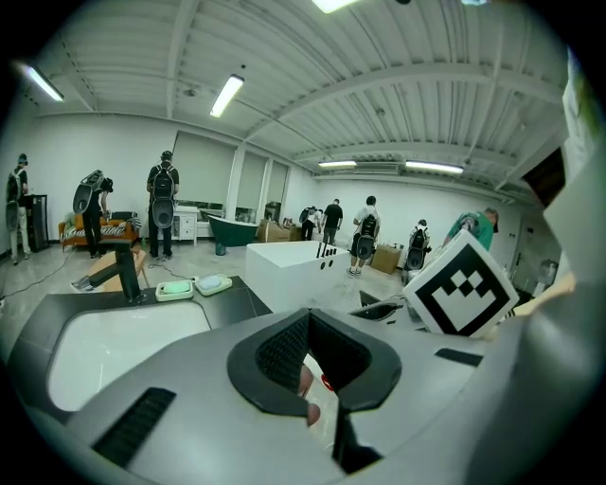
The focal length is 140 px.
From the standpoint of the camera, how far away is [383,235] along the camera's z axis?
388.0 cm

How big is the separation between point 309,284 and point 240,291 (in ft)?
4.04

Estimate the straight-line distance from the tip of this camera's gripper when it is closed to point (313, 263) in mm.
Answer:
1476

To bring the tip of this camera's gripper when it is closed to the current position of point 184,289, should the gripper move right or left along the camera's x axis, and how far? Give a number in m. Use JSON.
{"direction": "left", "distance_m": 0.384}

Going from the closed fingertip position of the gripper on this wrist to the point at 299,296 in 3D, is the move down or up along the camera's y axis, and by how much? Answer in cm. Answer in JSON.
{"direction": "down", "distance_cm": 56.2}

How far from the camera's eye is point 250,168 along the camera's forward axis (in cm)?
367.0

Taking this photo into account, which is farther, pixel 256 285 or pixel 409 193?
pixel 409 193

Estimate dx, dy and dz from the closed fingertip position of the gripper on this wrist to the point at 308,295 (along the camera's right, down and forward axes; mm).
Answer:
(32, 598, 1553)

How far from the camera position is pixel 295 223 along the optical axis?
16.749 ft

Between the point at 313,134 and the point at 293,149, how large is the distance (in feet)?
3.84

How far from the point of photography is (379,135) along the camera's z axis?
2.24 metres

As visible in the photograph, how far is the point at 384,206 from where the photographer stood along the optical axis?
3788 mm

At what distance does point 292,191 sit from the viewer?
15.354 ft

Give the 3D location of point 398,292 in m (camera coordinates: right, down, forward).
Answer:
(1.751, 0.961, 2.327)

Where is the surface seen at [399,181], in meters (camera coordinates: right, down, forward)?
(2.630, -1.674, 3.405)

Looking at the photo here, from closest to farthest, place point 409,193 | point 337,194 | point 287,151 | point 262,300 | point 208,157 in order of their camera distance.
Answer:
1. point 262,300
2. point 208,157
3. point 409,193
4. point 287,151
5. point 337,194

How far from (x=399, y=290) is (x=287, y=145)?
4.47m

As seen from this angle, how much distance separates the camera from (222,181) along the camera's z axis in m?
3.30

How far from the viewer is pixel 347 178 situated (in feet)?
13.76

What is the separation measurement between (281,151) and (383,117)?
295.5 cm

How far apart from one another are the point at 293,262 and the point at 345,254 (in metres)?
1.05

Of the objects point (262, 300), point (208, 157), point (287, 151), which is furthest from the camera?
point (287, 151)

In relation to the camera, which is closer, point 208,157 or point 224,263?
point 224,263

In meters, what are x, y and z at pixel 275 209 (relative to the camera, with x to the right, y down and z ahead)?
(-1.017, -1.074, 4.755)

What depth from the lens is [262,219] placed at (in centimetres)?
403.7

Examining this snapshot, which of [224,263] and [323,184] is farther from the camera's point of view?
[323,184]

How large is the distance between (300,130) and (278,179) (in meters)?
1.92
